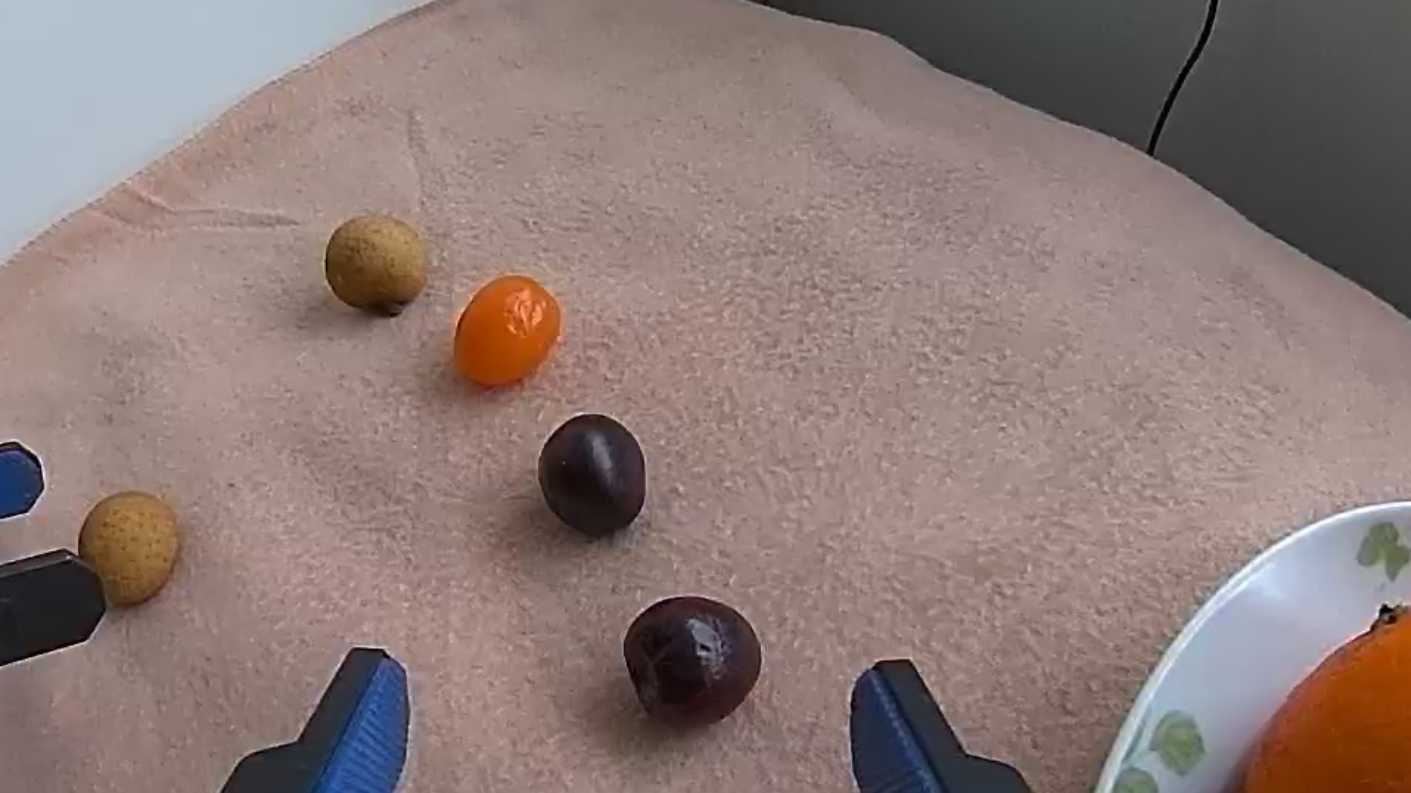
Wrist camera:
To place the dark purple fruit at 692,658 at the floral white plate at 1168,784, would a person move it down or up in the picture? Down
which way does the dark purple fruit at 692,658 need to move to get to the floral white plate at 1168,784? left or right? Right
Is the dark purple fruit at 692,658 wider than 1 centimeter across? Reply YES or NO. YES
